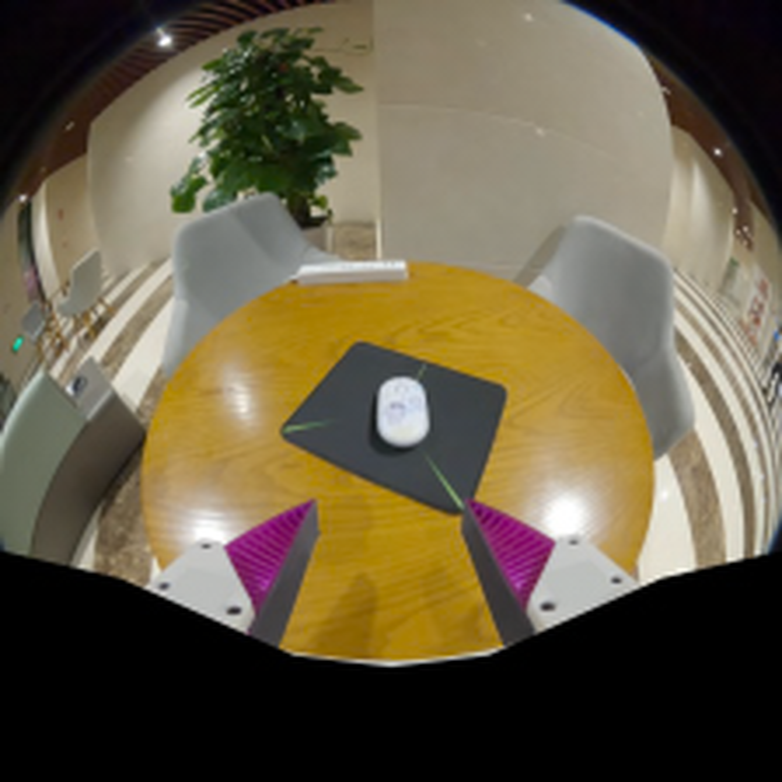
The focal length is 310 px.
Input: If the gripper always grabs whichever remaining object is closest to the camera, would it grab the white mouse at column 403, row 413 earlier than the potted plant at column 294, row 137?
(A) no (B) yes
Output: B
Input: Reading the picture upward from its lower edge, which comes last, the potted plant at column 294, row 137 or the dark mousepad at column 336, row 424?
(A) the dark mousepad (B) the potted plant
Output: B
